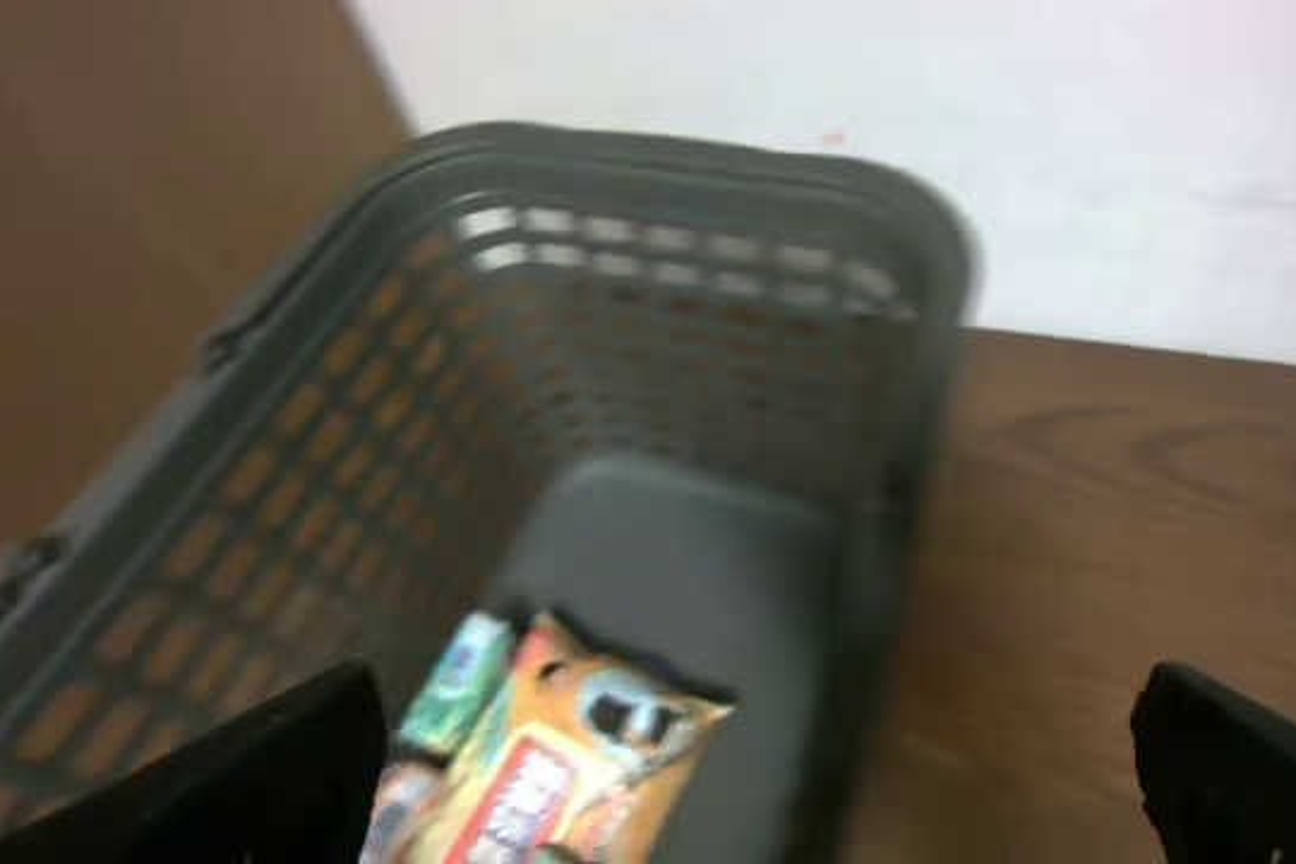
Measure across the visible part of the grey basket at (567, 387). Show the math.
Real span ≈ 30.3 cm
Opposite edges: (107, 471), (913, 506)
Span in the image = sqrt((913 - 107)^2 + (506 - 471)^2) = 807 px
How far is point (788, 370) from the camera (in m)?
0.440
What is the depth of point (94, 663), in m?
0.285
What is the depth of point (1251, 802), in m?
0.075
